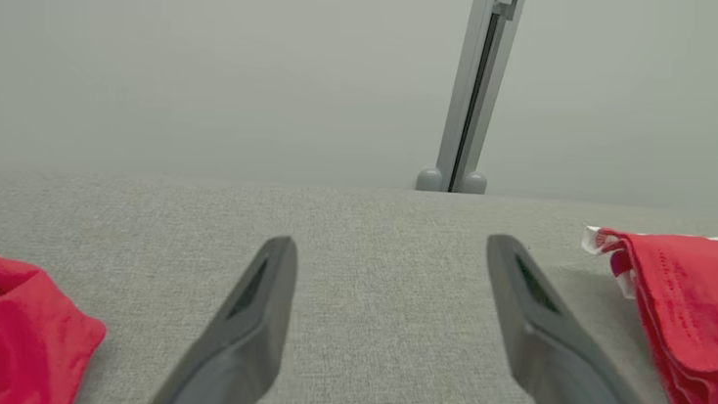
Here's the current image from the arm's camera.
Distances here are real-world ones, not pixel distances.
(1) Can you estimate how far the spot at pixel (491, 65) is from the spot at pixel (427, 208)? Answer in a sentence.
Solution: The segment joining the spot at pixel (427, 208) and the spot at pixel (491, 65) has a length of 0.375 m.
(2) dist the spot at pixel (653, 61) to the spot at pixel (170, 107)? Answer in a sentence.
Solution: The spot at pixel (653, 61) and the spot at pixel (170, 107) are 0.686 m apart.
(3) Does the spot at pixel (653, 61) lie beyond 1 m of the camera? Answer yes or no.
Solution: no
